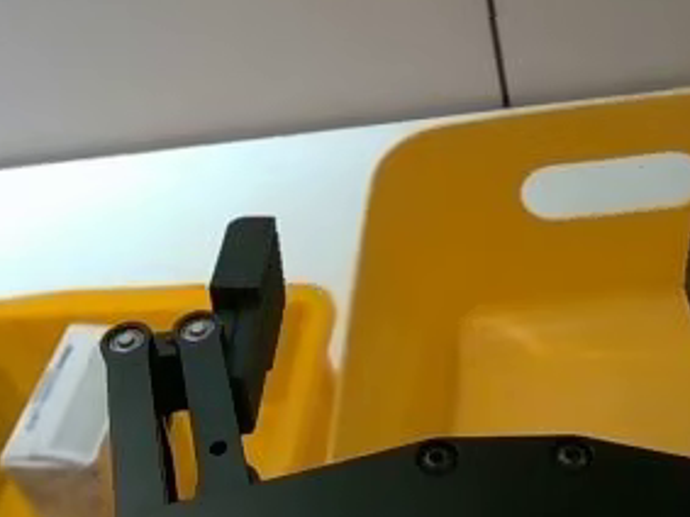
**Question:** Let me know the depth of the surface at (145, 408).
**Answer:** Roughly 154 millimetres.

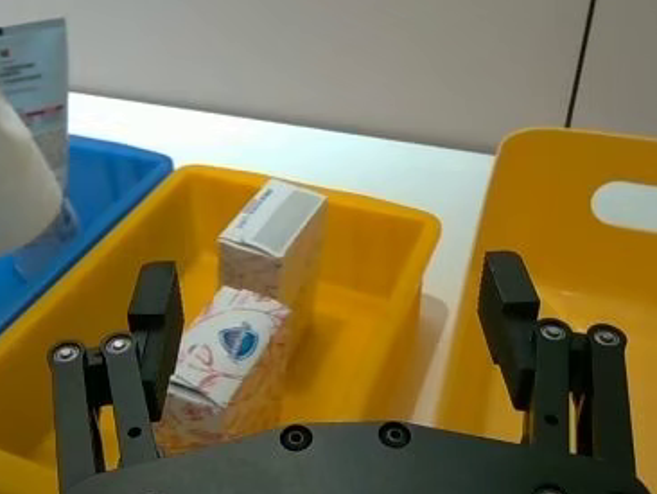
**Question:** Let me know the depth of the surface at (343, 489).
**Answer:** Roughly 114 millimetres.

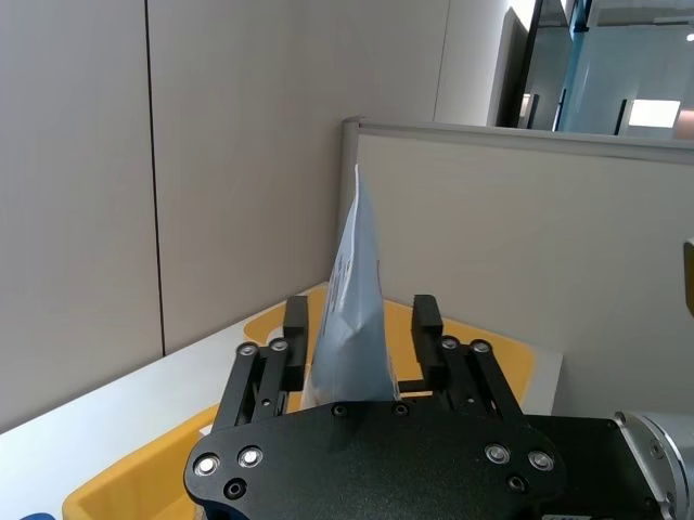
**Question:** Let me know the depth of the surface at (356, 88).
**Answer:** Roughly 852 millimetres.

